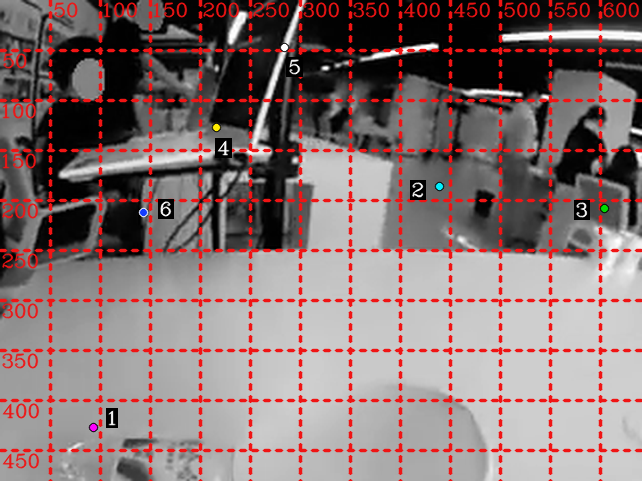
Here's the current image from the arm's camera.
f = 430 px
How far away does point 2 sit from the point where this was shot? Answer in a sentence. Measured from the camera, point 2 is 5025 mm away.
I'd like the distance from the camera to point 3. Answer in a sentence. The distance from the camera to point 3 comes out to 2279 mm.
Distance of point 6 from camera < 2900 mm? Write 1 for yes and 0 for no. 1
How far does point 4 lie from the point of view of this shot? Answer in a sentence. The depth of point 4 is 704 mm.
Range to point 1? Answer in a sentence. Relative to the camera, point 1 sits at a depth of 246 mm.
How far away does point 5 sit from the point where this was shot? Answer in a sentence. Seen from the camera, point 5 lies at a depth of 484 mm.
